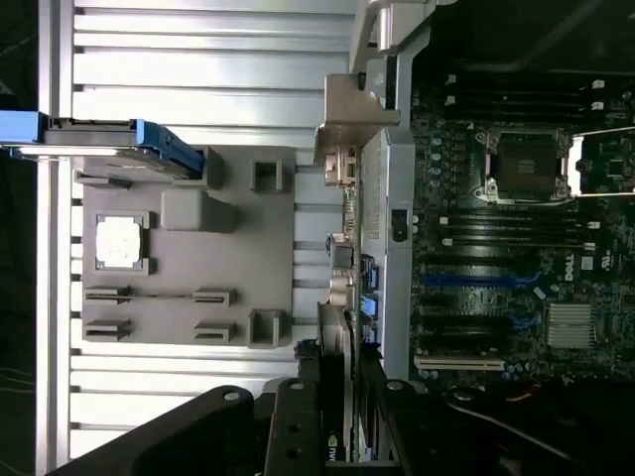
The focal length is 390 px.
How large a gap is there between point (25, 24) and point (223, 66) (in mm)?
1003

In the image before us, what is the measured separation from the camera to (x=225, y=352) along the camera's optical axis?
411mm

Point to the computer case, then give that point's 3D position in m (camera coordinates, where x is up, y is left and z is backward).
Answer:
[394, 178], at (0.040, -0.048, -0.239)

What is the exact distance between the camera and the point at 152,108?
0.407 metres

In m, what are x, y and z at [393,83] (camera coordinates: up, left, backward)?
(0.103, -0.050, -0.253)

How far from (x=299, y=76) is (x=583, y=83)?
0.283m

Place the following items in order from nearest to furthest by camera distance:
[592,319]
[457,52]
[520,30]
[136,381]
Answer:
1. [520,30]
2. [457,52]
3. [592,319]
4. [136,381]

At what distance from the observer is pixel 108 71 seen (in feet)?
1.335

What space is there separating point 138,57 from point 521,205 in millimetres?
422

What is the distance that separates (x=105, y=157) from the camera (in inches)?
10.32

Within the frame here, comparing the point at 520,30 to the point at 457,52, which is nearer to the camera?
the point at 520,30

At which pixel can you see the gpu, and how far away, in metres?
(335,336), 0.146 metres

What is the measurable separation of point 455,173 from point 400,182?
6.91 inches

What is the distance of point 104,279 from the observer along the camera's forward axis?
0.402 m

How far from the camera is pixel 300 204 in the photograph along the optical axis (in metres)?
0.408

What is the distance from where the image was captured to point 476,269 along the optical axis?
0.389 m

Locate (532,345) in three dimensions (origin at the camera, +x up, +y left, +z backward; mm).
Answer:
(-104, -218, -391)

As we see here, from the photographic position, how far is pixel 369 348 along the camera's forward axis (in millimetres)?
143

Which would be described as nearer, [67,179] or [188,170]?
[188,170]
